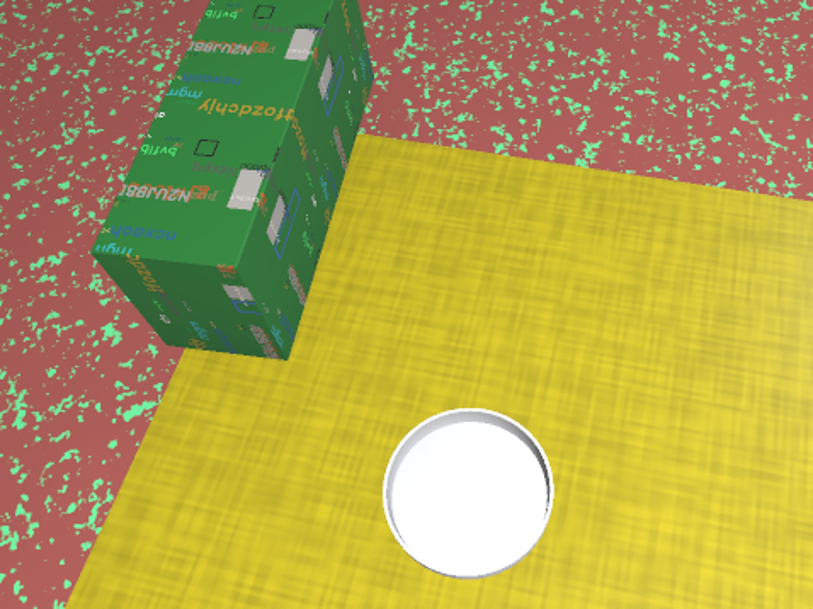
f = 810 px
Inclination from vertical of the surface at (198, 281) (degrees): 0°
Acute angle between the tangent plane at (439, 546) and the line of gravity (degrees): 90°
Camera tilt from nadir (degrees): 31°
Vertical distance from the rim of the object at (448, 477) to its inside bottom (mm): 11 mm
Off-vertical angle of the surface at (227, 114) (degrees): 90°
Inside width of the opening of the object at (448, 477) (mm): 74 mm
